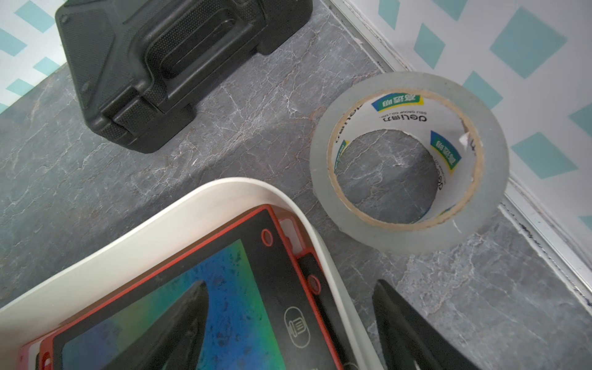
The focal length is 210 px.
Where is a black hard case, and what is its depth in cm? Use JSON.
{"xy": [150, 53], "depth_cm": 19.1}
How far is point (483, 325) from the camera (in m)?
0.13
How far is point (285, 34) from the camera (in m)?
0.22
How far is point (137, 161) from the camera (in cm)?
23.6
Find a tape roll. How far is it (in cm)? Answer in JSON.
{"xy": [416, 103], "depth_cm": 13.4}
